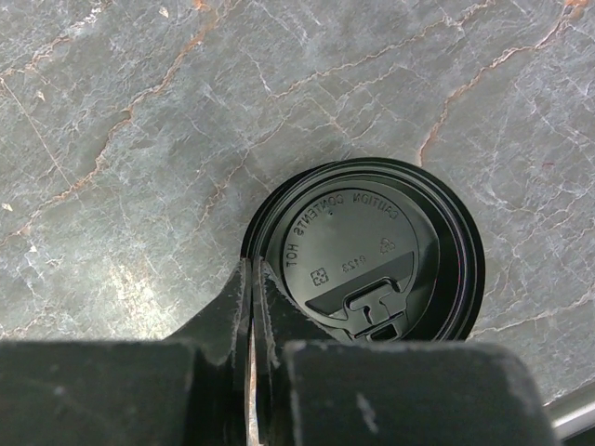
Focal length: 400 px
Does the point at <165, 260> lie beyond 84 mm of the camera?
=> yes
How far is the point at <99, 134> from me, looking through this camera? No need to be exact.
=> Maybe 188 mm.
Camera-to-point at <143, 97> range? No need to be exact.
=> Roughly 189 mm from the viewpoint.
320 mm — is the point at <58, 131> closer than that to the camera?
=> yes
